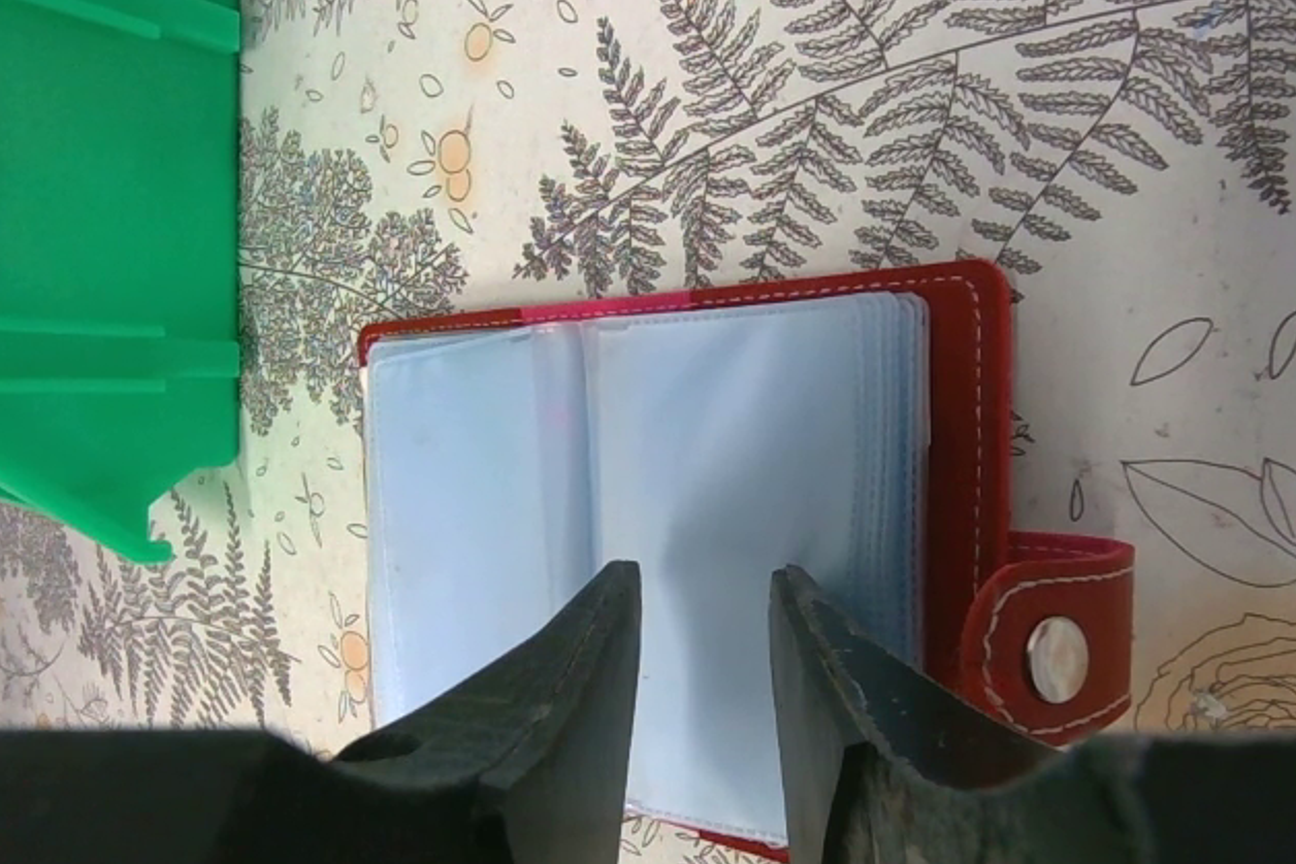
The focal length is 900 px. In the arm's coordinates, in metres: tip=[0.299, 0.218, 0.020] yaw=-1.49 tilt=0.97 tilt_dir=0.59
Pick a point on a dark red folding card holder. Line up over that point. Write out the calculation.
Dark red folding card holder: pixel (1006, 578)
Going straight down, the gripper lands at: (728, 579)
Gap right in the picture: about 0.056 m
Gap up in the picture: about 0.011 m
Picture right, in the arm's axes = (cos(yaw), sin(yaw)) = (cos(-1.49), sin(-1.49)) = (0.081, -0.997)
Picture up, in the arm's axes = (-sin(yaw), cos(yaw)) = (0.997, 0.081)
Move = gap right * picture right + gap up * picture up = 0.056 * (0.081, -0.997) + 0.011 * (0.997, 0.081) = (0.016, -0.055) m
Target = tip + move = (0.299, 0.218) + (0.016, -0.055) = (0.315, 0.163) m
Length of the move = sqrt(0.016^2 + (-0.055)^2) = 0.057 m
Already lined up (within 0.02 m)? 0.057 >= 0.02, so no
